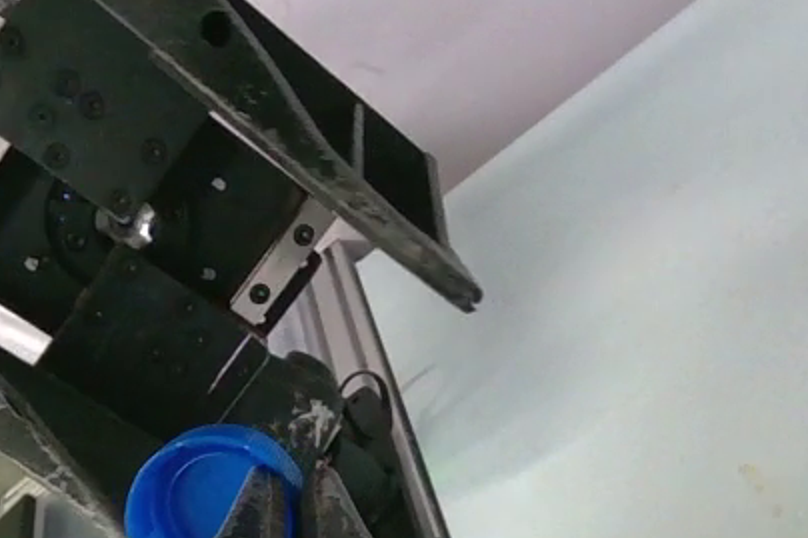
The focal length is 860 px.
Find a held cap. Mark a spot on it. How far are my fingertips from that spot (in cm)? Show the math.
Where the fingertips would meet: at (295, 481), depth ≈ 14.9 cm
Held cap: at (181, 499), depth ≈ 14.3 cm
Ahead = object depth − fingertip depth = 14.3 − 14.9 = -0.6 cm
Right of the fingertips ≈ -1.9 cm
Down from the fingertips ≈ 0.2 cm
Straight-line distance = √(ahead² + right² + down²) = √((-0.6)² + (-1.9)² + 0.2²) = 2.0 cm
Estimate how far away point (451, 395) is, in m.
0.61
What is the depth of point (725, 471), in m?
0.44
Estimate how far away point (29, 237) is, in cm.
23.0
